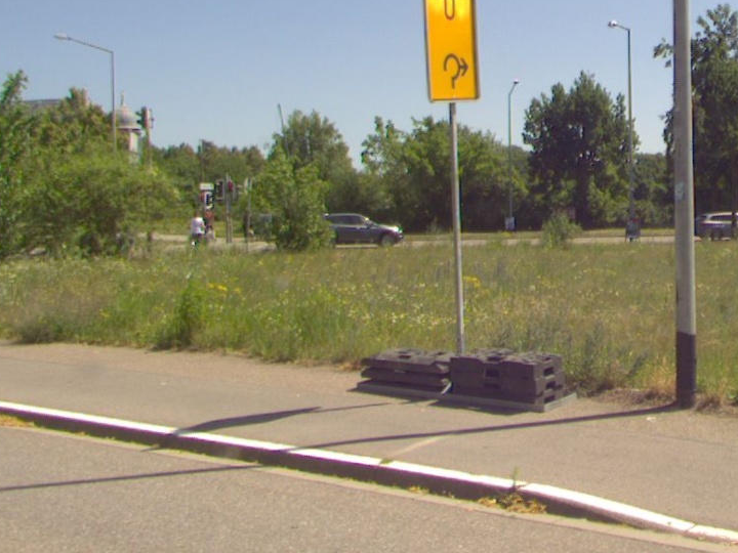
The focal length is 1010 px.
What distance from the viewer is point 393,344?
9652 millimetres

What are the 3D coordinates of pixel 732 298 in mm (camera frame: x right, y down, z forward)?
(5956, 382, 15858)

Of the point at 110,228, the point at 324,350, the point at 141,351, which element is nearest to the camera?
the point at 324,350

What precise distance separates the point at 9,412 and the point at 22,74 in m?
20.4

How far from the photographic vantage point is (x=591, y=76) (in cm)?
6865

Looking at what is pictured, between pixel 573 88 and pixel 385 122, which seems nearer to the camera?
pixel 573 88

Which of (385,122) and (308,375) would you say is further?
(385,122)

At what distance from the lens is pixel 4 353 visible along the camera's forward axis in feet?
39.4

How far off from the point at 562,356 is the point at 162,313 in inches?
292

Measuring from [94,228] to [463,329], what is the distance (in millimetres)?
21429

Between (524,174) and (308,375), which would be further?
(524,174)

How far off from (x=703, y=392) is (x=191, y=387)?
4400 millimetres

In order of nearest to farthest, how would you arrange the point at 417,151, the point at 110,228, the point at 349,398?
the point at 349,398 → the point at 110,228 → the point at 417,151

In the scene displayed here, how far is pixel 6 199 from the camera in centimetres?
2809

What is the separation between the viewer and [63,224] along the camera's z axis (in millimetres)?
29706

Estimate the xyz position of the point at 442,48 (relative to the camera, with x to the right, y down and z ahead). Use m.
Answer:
(0.56, -1.67, 7.68)

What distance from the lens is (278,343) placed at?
34.2ft

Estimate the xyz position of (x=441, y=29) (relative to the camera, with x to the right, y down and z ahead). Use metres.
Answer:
(0.55, -1.81, 7.66)

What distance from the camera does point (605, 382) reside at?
7.75m

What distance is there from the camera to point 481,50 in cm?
798

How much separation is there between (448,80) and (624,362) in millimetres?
2632

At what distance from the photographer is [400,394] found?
326 inches

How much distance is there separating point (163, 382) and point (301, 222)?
83.9 feet
